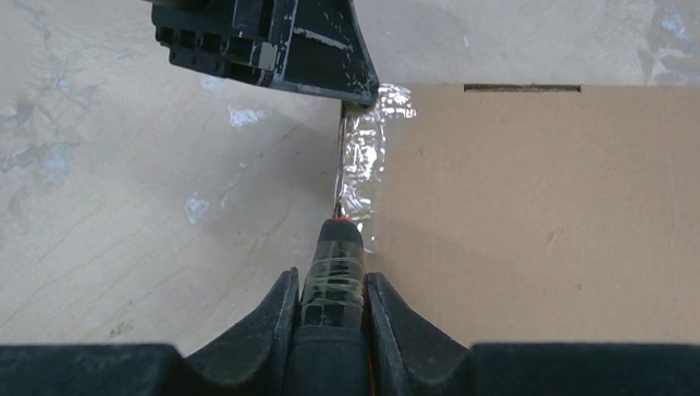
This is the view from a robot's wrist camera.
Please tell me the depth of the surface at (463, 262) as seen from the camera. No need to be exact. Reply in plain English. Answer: It's about 225 millimeters away.
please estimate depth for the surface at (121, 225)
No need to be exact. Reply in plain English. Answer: It's 307 millimeters away.
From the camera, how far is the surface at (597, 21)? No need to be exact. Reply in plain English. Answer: 321 millimeters from the camera.
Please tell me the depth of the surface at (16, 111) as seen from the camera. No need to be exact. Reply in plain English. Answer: 334 millimeters.
